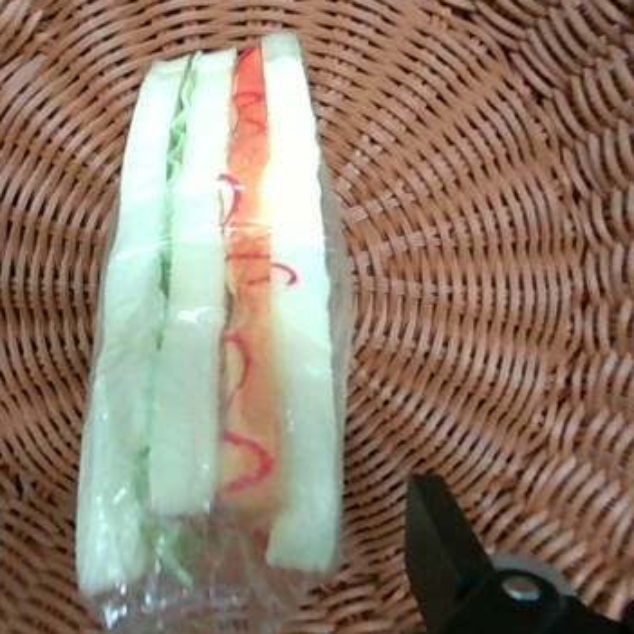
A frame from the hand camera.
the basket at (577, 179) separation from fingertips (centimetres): 15.4
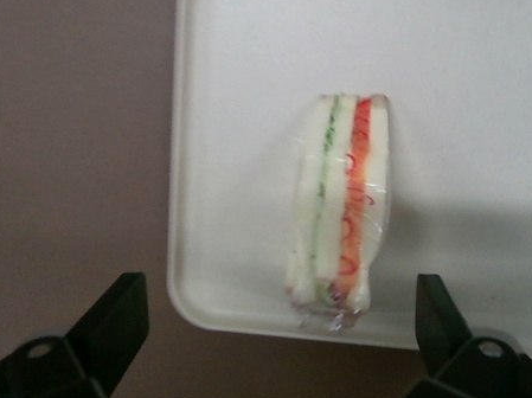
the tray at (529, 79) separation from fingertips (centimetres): 22.6
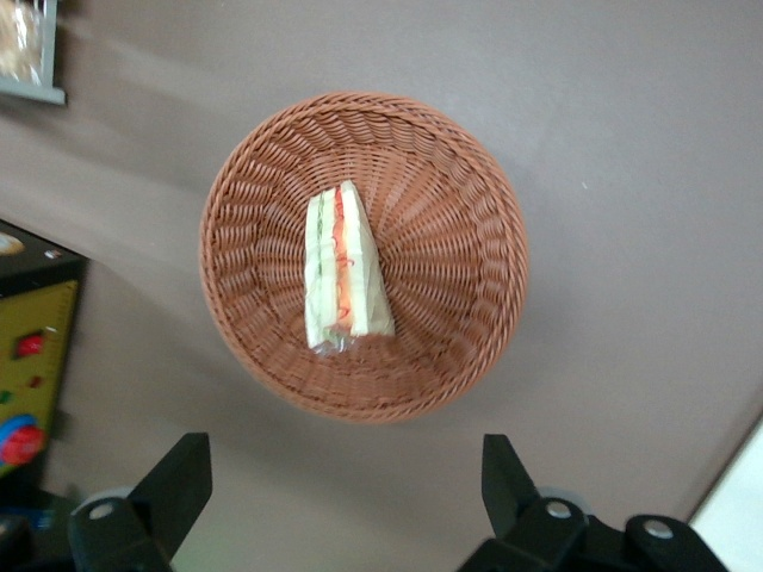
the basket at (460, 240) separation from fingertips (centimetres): 29.3
